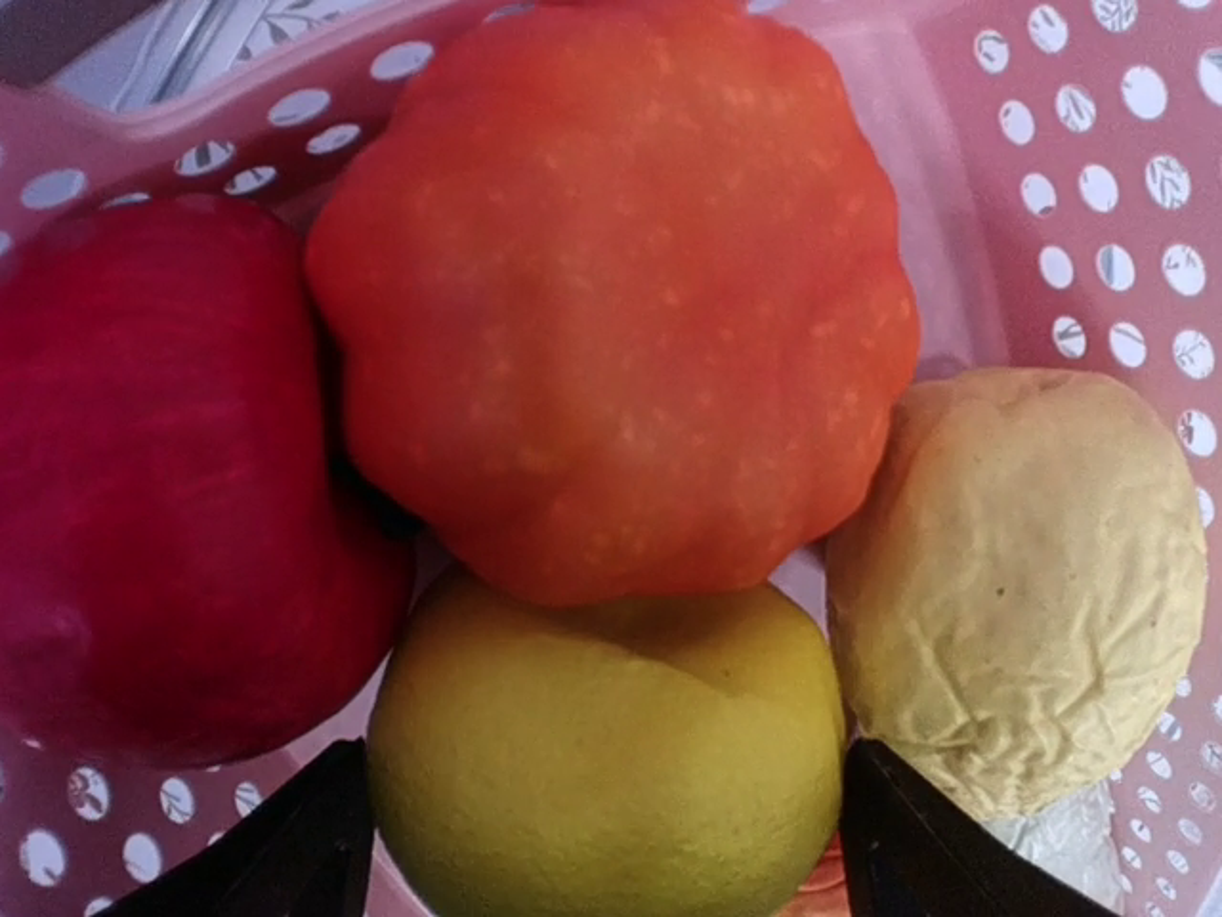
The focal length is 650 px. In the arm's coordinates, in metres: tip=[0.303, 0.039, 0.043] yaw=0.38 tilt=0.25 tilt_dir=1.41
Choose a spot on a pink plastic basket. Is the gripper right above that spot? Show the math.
Pink plastic basket: at (1033, 128)
Where the gripper would land: (606, 779)
Offset right in the image ≈ 0.082 m
Offset up in the image ≈ 0.109 m
Image right, in the arm's axes = (cos(yaw), sin(yaw)) = (cos(0.38), sin(0.38)) = (0.929, 0.371)
Image up, in the arm's axes = (-sin(yaw), cos(yaw)) = (-0.371, 0.929)
Move = offset right × image right + offset up × image up = 0.082 × (0.929, 0.371) + 0.109 × (-0.371, 0.929) = (0.036, 0.132) m
Goal = tip + move = (0.303, 0.039) + (0.036, 0.132) = (0.339, 0.171) m
Distance to move = √(0.036² + 0.132²) = 0.137 m
Lined up (within 0.02 m)? 0.137 ≥ 0.02, so no
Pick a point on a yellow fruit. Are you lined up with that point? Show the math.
Yellow fruit: at (621, 759)
Where the gripper would land: (606, 779)
Offset right in the image ≈ -0.001 m
Offset up in the image ≈ 0.020 m
Image right, in the arm's axes = (cos(yaw), sin(yaw)) = (cos(0.38), sin(0.38)) = (0.929, 0.371)
Image up, in the arm's axes = (-sin(yaw), cos(yaw)) = (-0.371, 0.929)
Move = offset right × image right + offset up × image up = -0.001 × (0.929, 0.371) + 0.020 × (-0.371, 0.929) = (-0.008, 0.018) m
Goal = tip + move = (0.303, 0.039) + (-0.008, 0.018) = (0.295, 0.057) m
Distance to move = √((-0.008)² + 0.018²) = 0.01970 m
Lined up (within 0.02 m)? 0.01970 < 0.02, so yes
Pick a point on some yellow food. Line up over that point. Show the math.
Yellow food: at (1016, 574)
Where the gripper would land: (606, 779)
Offset right in the image ≈ 0.052 m
Offset up in the image ≈ 0.039 m
Image right, in the arm's axes = (cos(yaw), sin(yaw)) = (cos(0.38), sin(0.38)) = (0.929, 0.371)
Image up, in the arm's axes = (-sin(yaw), cos(yaw)) = (-0.371, 0.929)
Move = offset right × image right + offset up × image up = 0.052 × (0.929, 0.371) + 0.039 × (-0.371, 0.929) = (0.034, 0.056) m
Goal = tip + move = (0.303, 0.039) + (0.034, 0.056) = (0.337, 0.095) m
Distance to move = √(0.034² + 0.056²) = 0.066 m
Lined up already (within 0.02 m)? 0.066 ≥ 0.02, so no
